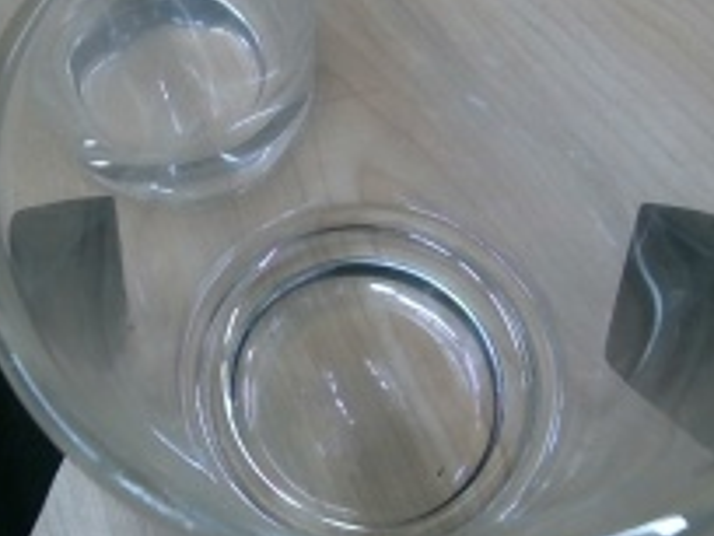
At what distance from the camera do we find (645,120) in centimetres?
16.4

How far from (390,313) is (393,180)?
0.097ft

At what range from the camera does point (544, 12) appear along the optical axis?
0.586ft

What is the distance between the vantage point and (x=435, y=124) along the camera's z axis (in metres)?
0.165

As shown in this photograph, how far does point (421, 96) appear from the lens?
6.60 inches

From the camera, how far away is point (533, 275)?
0.148m

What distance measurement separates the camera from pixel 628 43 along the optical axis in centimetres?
17.4

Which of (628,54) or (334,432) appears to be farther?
(628,54)

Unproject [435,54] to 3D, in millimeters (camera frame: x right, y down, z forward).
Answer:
(18, -49, 173)

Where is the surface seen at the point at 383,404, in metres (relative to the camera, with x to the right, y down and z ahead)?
(0.004, 0.024, 0.138)

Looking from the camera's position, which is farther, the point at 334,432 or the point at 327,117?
the point at 327,117

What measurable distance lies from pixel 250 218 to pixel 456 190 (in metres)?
0.042

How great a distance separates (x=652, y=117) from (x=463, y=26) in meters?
0.047

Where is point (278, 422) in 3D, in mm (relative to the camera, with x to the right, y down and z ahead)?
(-13, 25, 127)

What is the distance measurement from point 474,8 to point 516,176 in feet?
0.156

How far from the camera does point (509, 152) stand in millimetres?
161

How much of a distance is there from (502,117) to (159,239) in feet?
0.257

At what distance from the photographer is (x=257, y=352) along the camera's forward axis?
0.428 feet

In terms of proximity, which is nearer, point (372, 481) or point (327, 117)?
point (372, 481)

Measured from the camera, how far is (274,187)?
157 mm
